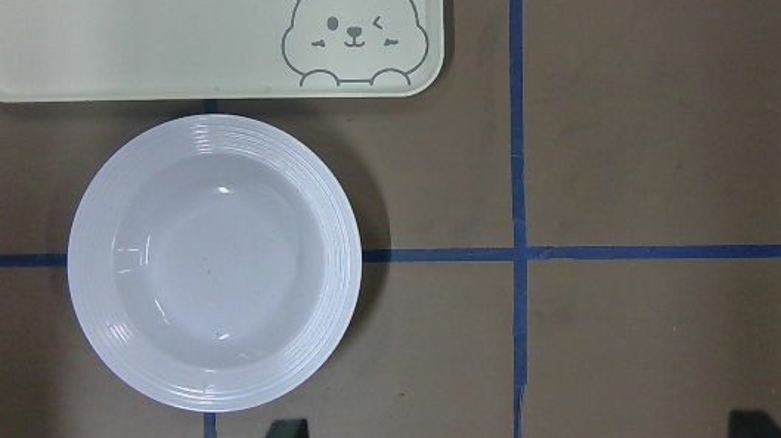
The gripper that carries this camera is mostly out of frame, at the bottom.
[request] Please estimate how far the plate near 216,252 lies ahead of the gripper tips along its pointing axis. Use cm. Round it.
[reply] 38 centimetres
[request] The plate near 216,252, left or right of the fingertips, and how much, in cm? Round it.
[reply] left: 21 centimetres
